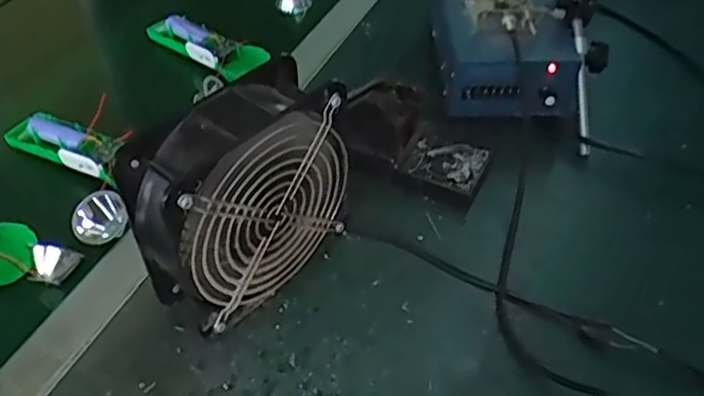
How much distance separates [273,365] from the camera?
0.429 m

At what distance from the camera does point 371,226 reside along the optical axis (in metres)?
0.493

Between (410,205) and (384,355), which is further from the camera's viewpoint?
(410,205)

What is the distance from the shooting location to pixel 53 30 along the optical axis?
31.01 inches

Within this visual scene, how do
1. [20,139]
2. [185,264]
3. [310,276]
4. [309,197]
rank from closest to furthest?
[185,264] < [309,197] < [310,276] < [20,139]

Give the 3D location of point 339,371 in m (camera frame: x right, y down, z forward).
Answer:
(-0.008, 0.113, 0.426)

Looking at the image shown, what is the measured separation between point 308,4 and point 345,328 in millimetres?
334

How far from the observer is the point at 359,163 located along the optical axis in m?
0.509

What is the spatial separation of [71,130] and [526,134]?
0.365 m

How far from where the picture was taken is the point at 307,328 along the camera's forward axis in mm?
447

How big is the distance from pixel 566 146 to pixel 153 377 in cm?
34.6

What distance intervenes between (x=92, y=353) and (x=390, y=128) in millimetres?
258

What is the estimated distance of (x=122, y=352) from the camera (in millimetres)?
430

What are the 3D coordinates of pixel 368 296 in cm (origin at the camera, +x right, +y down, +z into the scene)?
(1.2, 7.0, 46.5)

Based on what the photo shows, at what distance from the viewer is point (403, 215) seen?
0.501 metres

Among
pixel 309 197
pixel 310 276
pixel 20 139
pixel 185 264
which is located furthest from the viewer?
pixel 20 139

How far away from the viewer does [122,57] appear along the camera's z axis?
3.016 ft

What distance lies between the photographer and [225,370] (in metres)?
0.426

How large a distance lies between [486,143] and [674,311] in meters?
0.206

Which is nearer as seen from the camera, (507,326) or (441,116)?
(507,326)

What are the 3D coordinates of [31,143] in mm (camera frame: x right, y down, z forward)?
(-262, -45, 533)

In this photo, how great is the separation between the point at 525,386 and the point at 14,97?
716 mm

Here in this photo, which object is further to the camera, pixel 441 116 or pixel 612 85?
pixel 441 116
